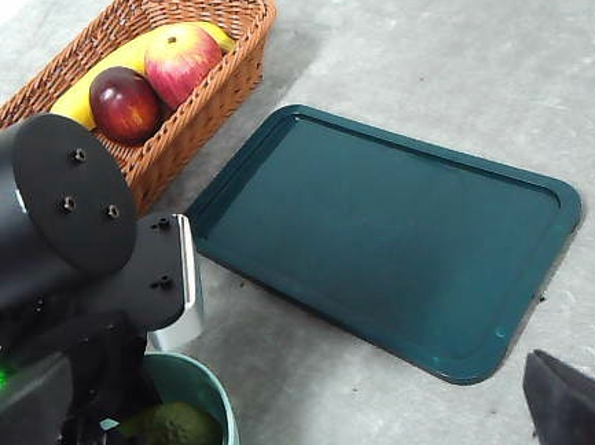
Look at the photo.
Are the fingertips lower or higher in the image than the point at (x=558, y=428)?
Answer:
The fingertips are higher in the image.
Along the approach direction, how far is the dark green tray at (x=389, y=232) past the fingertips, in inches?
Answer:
The dark green tray at (x=389, y=232) is 12.0 in ahead.
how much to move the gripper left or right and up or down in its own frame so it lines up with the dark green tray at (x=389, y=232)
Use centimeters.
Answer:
To center the dark green tray at (x=389, y=232) on the tool axis, the gripper moves 6.6 cm right and 9.4 cm down.
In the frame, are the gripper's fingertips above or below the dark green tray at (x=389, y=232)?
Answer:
The gripper's fingertips appear below the dark green tray at (x=389, y=232) in the frame.
